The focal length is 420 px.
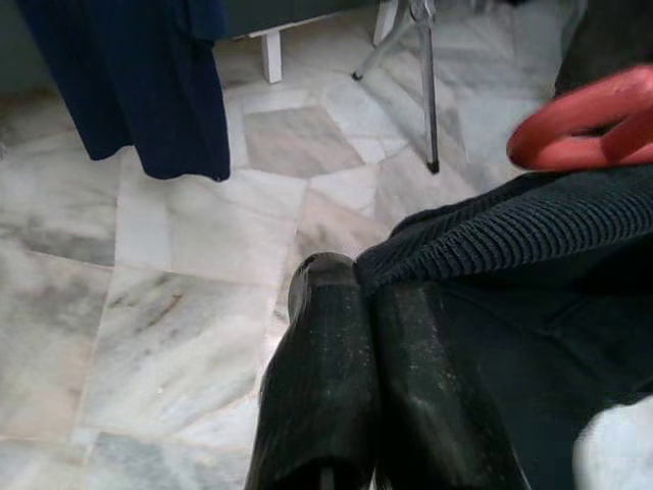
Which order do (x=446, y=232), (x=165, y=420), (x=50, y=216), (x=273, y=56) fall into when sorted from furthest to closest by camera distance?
(x=273, y=56) → (x=50, y=216) → (x=165, y=420) → (x=446, y=232)

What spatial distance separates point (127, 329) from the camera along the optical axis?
790mm

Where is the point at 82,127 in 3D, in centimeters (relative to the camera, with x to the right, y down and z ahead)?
(-48.3, -22.3, 78.4)

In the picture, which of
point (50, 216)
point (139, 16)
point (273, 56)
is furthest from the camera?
point (273, 56)

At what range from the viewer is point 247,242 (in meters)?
0.912

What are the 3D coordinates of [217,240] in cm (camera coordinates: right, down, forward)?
(-25.4, -0.5, 90.8)

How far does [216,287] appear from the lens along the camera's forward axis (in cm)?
85.1

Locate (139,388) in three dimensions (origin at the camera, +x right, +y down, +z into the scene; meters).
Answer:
(-0.351, 0.264, 0.738)

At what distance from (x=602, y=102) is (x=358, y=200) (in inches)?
36.19

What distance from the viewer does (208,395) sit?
742 mm

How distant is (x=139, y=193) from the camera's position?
37.46 inches

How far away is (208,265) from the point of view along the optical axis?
87.5 centimetres

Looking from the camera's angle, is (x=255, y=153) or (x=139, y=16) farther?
(x=255, y=153)

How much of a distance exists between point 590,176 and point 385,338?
0.214 feet

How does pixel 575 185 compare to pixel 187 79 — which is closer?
pixel 575 185

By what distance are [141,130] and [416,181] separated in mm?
643

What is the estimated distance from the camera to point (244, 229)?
92.8cm

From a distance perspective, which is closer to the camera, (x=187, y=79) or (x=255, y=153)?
(x=187, y=79)

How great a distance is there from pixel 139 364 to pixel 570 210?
826 mm

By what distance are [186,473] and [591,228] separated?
2.520 ft

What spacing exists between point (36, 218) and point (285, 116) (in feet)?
2.113

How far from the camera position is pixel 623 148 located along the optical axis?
0.089 metres

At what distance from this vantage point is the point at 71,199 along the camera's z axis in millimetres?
926
